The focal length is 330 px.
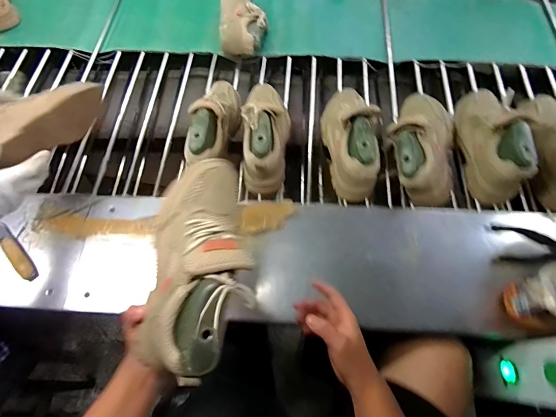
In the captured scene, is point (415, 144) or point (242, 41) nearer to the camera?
point (415, 144)

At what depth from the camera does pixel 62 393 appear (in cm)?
107.2

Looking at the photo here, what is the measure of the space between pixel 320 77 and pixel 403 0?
43.1 centimetres

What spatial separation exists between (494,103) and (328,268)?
1.710ft

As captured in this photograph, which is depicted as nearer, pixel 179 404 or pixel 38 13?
pixel 179 404

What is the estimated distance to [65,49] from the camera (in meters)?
1.037

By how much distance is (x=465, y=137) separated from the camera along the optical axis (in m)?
0.757

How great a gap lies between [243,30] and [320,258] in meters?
0.656

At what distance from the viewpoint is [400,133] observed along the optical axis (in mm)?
715

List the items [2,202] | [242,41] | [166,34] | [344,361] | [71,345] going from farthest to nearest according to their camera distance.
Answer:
[71,345] → [166,34] → [242,41] → [2,202] → [344,361]

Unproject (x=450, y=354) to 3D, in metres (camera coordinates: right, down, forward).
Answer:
(0.301, 0.255, 0.570)

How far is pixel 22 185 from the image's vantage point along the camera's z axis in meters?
0.592

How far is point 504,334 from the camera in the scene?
0.615 m

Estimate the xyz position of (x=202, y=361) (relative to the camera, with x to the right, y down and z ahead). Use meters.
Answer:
(-0.081, 0.164, 0.350)

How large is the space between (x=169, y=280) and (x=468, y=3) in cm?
126.8

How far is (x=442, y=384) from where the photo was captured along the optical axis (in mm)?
545

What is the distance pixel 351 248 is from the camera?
66.5cm

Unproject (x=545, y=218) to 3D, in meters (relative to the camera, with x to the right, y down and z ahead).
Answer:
(0.570, 0.021, 0.696)

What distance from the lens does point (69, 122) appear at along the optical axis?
67.9 centimetres

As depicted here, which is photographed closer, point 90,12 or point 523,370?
point 523,370

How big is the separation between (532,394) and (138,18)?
1.413 m

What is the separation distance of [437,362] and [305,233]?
326 mm

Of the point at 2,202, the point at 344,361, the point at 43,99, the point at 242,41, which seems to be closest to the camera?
the point at 344,361
